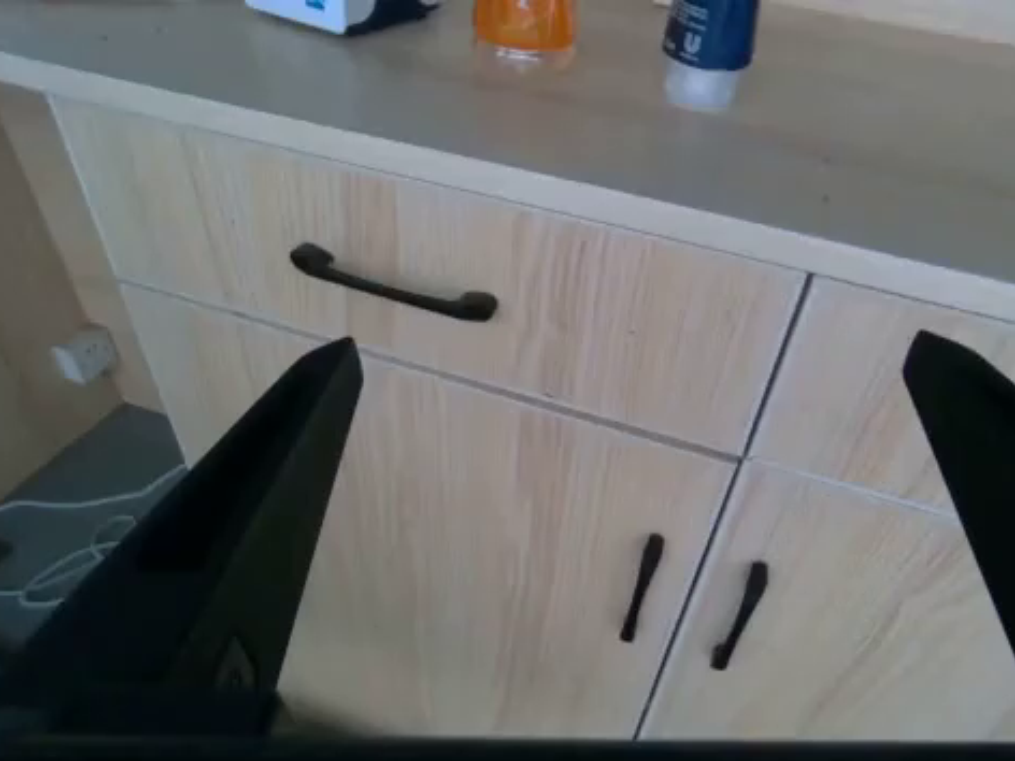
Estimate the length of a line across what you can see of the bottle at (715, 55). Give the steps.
True size ≈ 5.0 cm
Edge pixels: (669, 55), (751, 55)
Size in the image = 751 - 669 = 82 px
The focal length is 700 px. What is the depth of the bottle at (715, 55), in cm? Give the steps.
Depth = focal length * true size / size in the image = 700 * 5.0 / 82 = 42.7 cm
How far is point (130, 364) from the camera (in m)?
1.425
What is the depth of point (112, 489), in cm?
131.5
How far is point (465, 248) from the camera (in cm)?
36.8
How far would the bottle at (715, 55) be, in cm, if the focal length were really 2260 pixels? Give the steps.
Depth = focal length * true size / size in the image = 2260 * 5.0 / 82 = 137.8 cm
